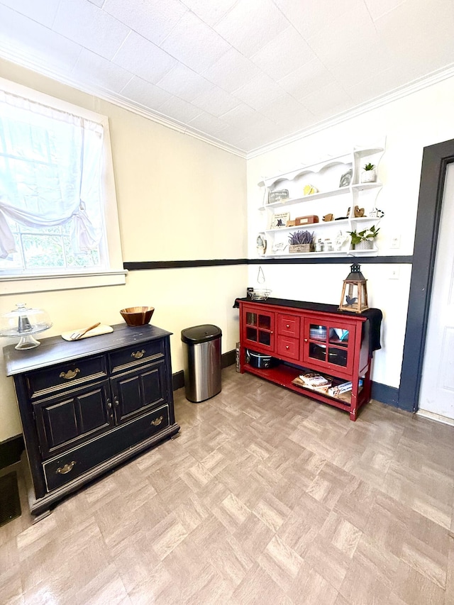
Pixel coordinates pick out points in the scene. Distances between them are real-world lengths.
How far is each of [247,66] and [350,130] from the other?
1.13 meters

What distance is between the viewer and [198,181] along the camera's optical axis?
8.48ft

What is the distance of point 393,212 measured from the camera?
209 centimetres

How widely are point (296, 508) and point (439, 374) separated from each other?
1.65m

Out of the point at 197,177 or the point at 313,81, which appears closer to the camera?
the point at 313,81

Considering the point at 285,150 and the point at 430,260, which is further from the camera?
the point at 285,150

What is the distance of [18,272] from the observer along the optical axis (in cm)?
165

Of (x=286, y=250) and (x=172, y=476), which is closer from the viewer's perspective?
(x=172, y=476)

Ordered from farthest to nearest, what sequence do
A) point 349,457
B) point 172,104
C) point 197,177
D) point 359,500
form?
point 197,177, point 172,104, point 349,457, point 359,500

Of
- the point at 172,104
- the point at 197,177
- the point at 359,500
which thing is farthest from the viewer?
the point at 197,177

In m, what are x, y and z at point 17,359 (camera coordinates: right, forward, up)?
(-1.19, 1.39, -0.32)

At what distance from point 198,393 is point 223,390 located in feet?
1.07

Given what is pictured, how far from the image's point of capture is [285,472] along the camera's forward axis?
1.58 metres

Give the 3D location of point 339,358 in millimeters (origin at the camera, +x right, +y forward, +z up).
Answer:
(973, 2115, -485)

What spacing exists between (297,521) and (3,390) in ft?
6.51

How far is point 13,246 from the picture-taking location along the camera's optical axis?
1.59 meters

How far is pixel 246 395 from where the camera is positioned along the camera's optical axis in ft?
8.11

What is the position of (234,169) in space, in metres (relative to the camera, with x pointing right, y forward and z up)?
(0.09, 2.94, 1.60)

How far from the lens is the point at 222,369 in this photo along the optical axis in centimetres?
308

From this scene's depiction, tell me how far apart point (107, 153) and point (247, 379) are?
253 centimetres

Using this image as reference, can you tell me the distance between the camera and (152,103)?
2.03 m

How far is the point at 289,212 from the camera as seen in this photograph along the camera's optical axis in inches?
109

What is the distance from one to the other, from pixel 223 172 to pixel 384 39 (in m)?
1.67
